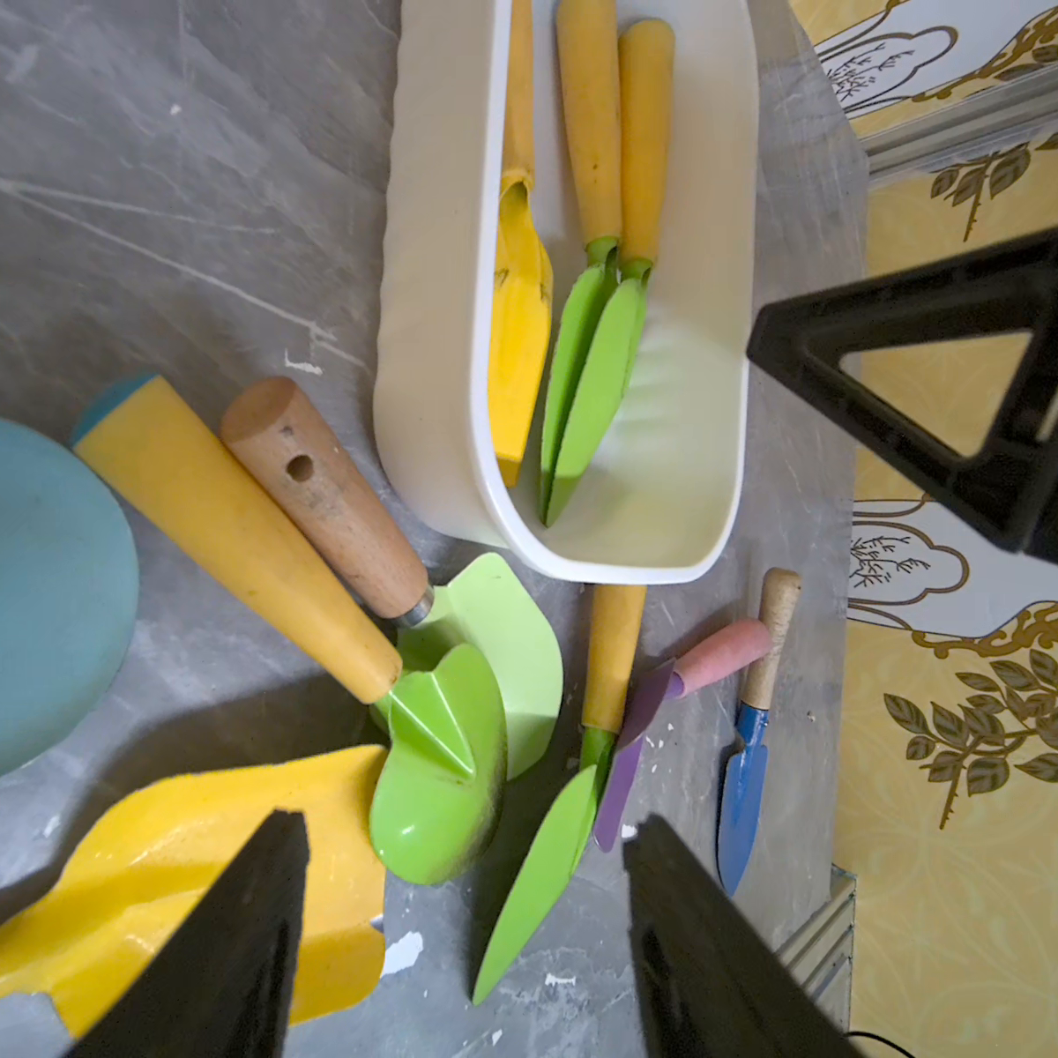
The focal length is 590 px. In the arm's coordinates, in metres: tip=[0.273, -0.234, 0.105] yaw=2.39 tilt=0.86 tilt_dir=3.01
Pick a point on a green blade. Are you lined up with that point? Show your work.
Green blade: at (606, 372)
Going straight down, the gripper lands at: (212, 699)
Gap right in the picture ~ 0.144 m
Gap up in the picture ~ 0.101 m
Picture right, in the arm's axes = (cos(yaw), sin(yaw)) = (cos(2.39), sin(2.39)) = (-0.731, 0.683)
Picture up, in the arm's axes = (-sin(yaw), cos(yaw)) = (-0.683, -0.731)
Move = gap right * picture right + gap up * picture up = 0.144 * (-0.731, 0.683) + 0.101 * (-0.683, -0.731) = (-0.174, 0.025) m
Goal = tip + move = (0.273, -0.234) + (-0.174, 0.025) = (0.099, -0.209) m
Length of the move = sqrt((-0.174)**2 + 0.025**2) = 0.176 m
Lined up (within 0.02 m)? 0.176 >= 0.02, so no
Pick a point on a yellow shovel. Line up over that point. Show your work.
Yellow shovel: at (77, 945)
Going straight down, the gripper lands at: (212, 699)
Gap right in the picture ~ -0.035 m
Gap up in the picture ~ -0.045 m
Picture right, in the arm's axes = (cos(yaw), sin(yaw)) = (cos(2.39), sin(2.39)) = (-0.731, 0.683)
Picture up, in the arm's axes = (-sin(yaw), cos(yaw)) = (-0.683, -0.731)
Move = gap right * picture right + gap up * picture up = -0.035 * (-0.731, 0.683) + (-0.045) * (-0.683, -0.731) = (0.056, 0.009) m
Goal = tip + move = (0.273, -0.234) + (0.056, 0.009) = (0.329, -0.225) m
Length of the move = sqrt(0.056**2 + 0.009**2) = 0.057 m
Already lined up (within 0.02 m)? 0.057 >= 0.02, so no
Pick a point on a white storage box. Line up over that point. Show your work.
White storage box: at (641, 526)
Going straight down, the gripper lands at: (212, 699)
Gap right in the picture ~ 0.175 m
Gap up in the picture ~ 0.043 m
Picture right, in the arm's axes = (cos(yaw), sin(yaw)) = (cos(2.39), sin(2.39)) = (-0.731, 0.683)
Picture up, in the arm's axes = (-sin(yaw), cos(yaw)) = (-0.683, -0.731)
Move = gap right * picture right + gap up * picture up = 0.175 * (-0.731, 0.683) + 0.043 * (-0.683, -0.731) = (-0.157, 0.088) m
Goal = tip + move = (0.273, -0.234) + (-0.157, 0.088) = (0.116, -0.146) m
Length of the move = sqrt((-0.157)**2 + 0.088**2) = 0.180 m
Already lined up (within 0.02 m)? 0.180 >= 0.02, so no
